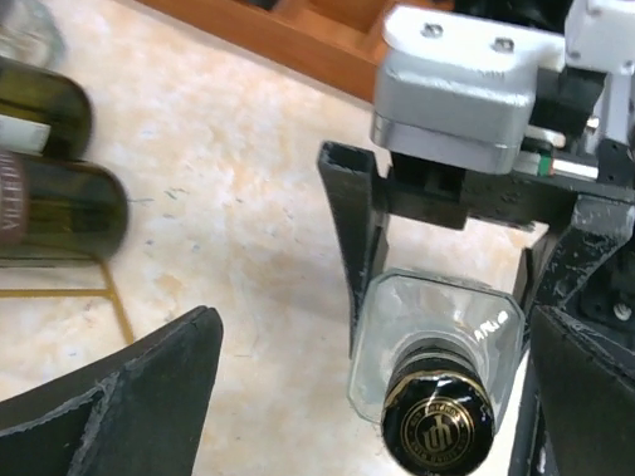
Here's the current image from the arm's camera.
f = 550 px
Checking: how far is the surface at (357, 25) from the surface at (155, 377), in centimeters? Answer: around 50.7 centimetres
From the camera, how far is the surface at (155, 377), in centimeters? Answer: around 11.0 centimetres
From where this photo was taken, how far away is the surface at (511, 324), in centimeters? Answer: around 21.2 centimetres
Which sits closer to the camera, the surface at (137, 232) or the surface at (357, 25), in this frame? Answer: the surface at (137, 232)
